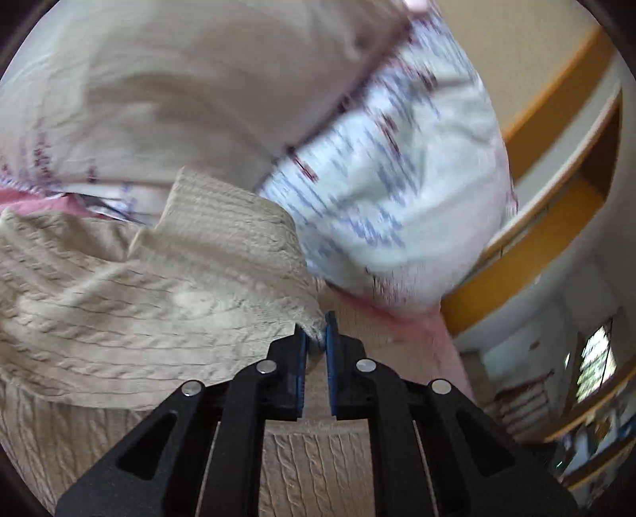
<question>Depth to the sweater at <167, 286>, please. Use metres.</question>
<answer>about 0.125 m</answer>
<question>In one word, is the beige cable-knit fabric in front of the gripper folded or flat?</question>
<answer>Folded</answer>
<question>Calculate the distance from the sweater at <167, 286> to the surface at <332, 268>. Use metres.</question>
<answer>about 0.185 m</answer>
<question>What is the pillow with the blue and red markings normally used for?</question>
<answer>It is normally used to support a person's head while resting or sleeping.</answer>
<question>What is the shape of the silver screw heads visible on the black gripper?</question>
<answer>Round, like small discs</answer>
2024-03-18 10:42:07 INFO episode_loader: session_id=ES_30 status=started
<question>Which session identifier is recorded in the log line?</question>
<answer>The session identifier recorded in the log line is ES_30.</answer>
